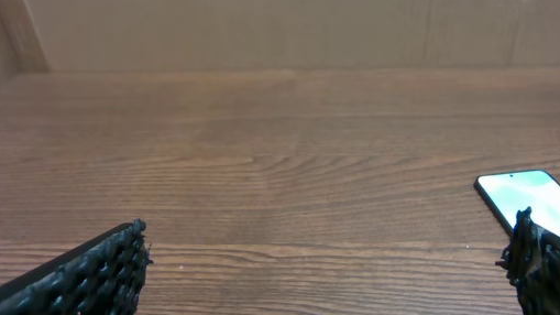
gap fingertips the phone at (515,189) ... 30.6 cm
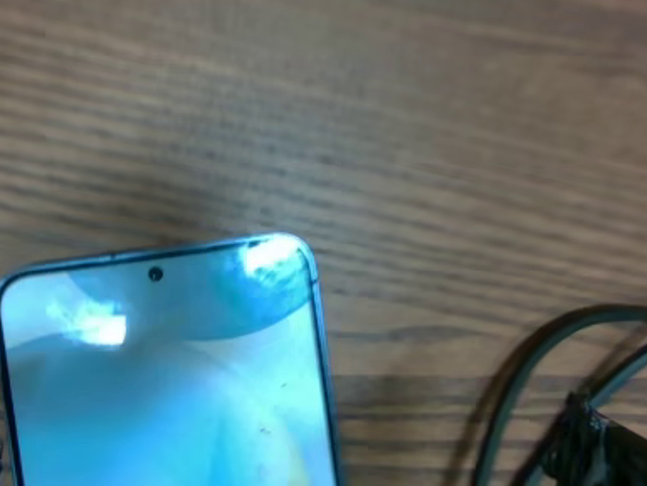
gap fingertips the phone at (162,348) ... 4.1 cm
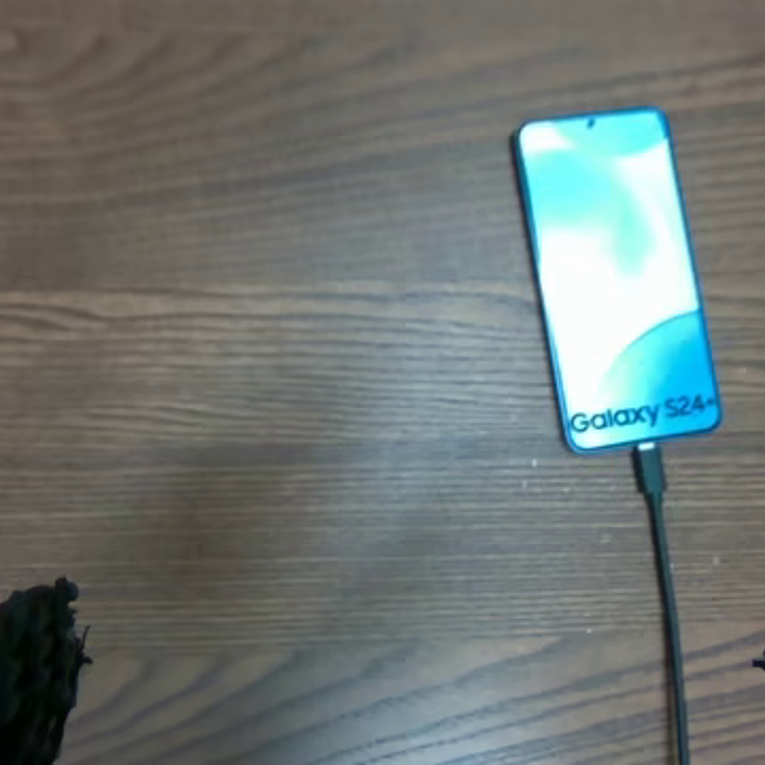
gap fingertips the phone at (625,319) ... 25.5 cm
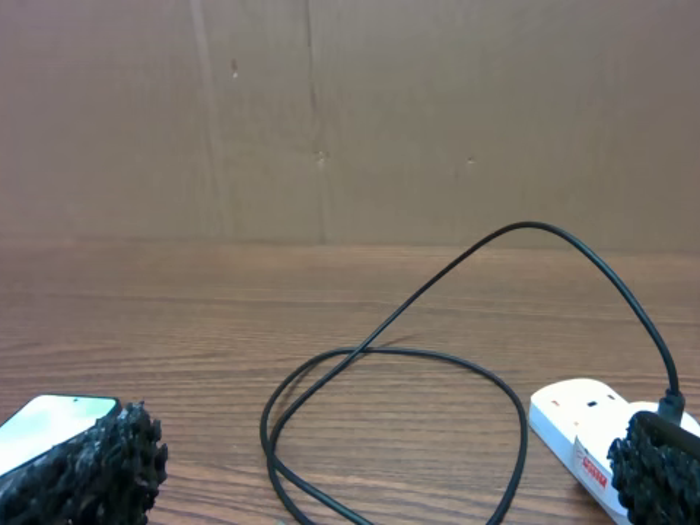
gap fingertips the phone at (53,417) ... 36.8 cm
